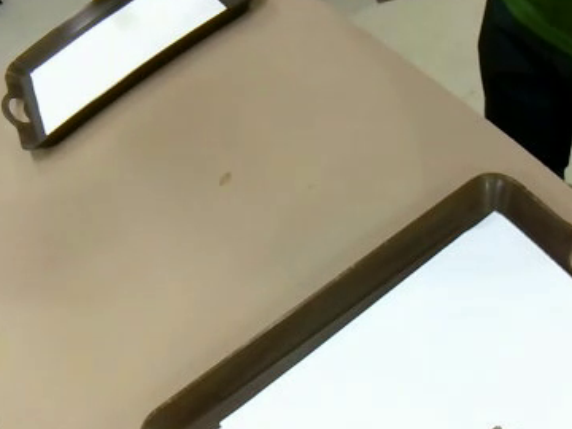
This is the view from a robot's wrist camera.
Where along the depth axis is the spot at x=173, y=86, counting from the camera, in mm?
731
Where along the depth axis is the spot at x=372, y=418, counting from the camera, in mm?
408
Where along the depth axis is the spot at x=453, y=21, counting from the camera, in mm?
1868
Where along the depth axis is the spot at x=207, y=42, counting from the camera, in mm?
765
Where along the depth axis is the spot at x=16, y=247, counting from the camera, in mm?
673
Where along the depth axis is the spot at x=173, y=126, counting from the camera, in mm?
686
